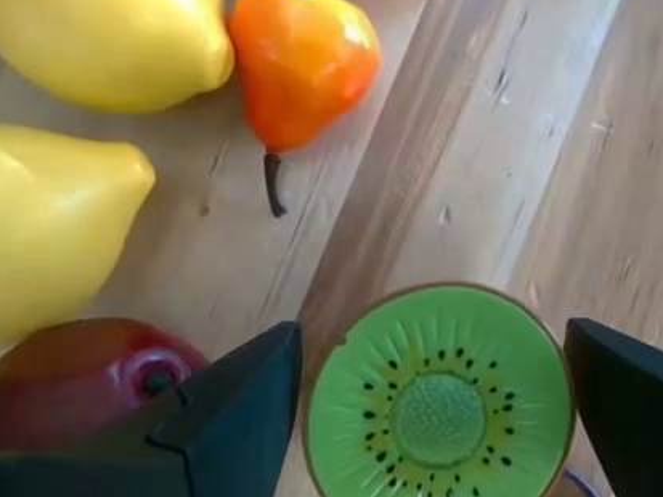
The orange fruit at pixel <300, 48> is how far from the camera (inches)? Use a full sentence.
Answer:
The estimated depth of the orange fruit at pixel <300, 48> from the camera is 3.9 inches.
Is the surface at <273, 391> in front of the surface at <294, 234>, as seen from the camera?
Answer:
Yes
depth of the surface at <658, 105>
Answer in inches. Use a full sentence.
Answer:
The surface at <658, 105> has a depth from the camera of 4.6 inches.
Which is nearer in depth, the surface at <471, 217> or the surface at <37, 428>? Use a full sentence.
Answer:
Looking at the surface at <471, 217> and the surface at <37, 428>, what sits nearer the lens is the surface at <37, 428>.
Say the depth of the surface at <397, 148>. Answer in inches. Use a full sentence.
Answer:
Seen from the camera, the surface at <397, 148> lies at a depth of 4.9 inches.
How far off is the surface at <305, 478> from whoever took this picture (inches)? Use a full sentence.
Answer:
From the viewpoint of this photo, the surface at <305, 478> is 4.9 inches away.
